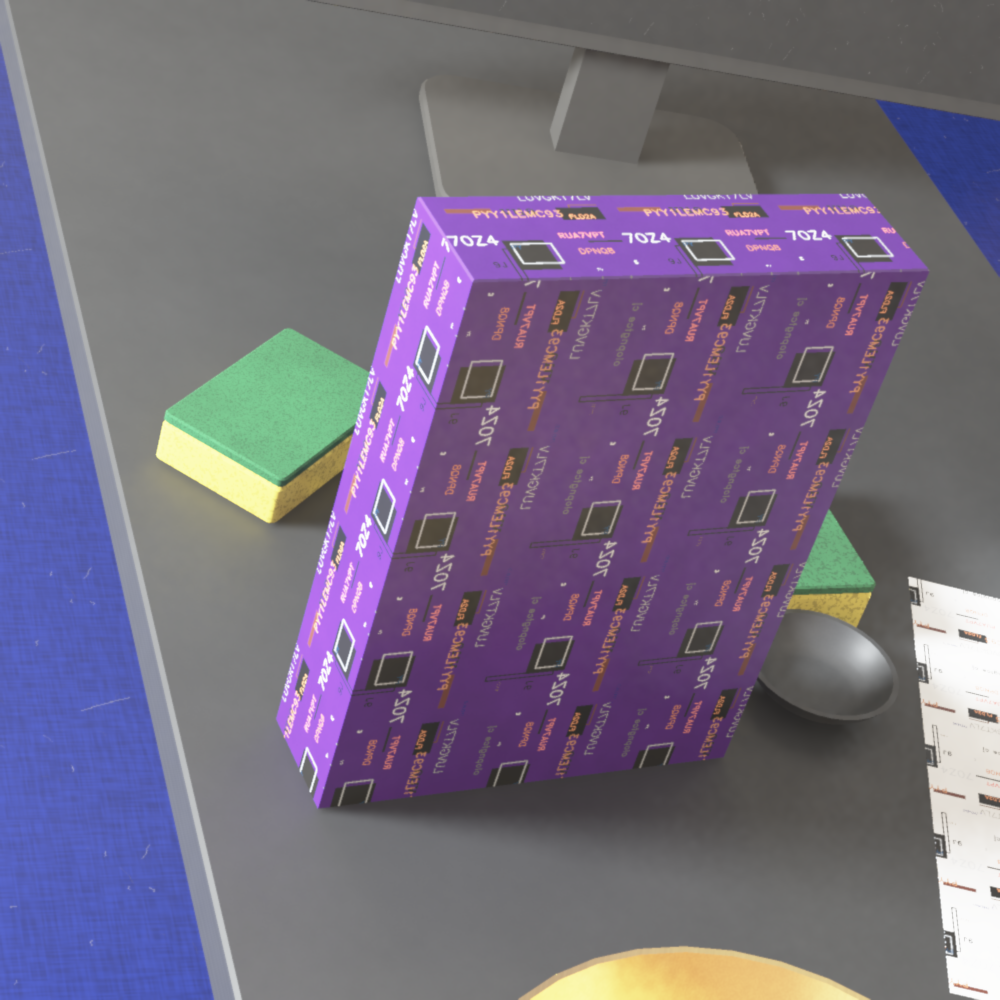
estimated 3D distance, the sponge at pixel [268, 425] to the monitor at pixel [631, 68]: 0.43 meters
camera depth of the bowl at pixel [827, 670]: 1.26 meters
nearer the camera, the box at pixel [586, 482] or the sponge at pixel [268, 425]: the box
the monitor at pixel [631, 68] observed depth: 1.57 meters
